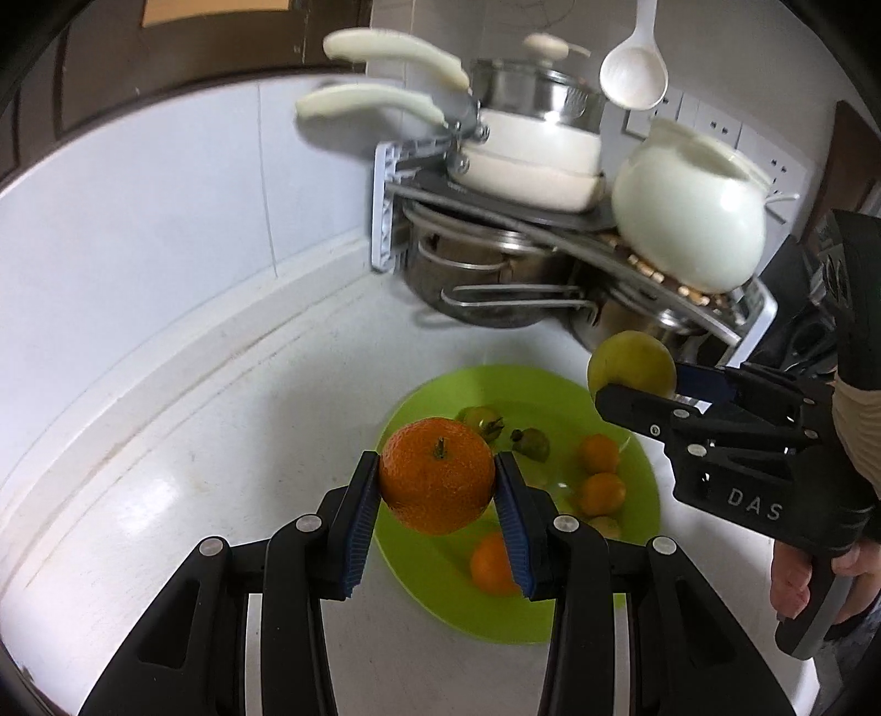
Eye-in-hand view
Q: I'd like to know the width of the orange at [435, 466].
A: 37 millimeters.
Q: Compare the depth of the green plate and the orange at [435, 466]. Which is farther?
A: The green plate.
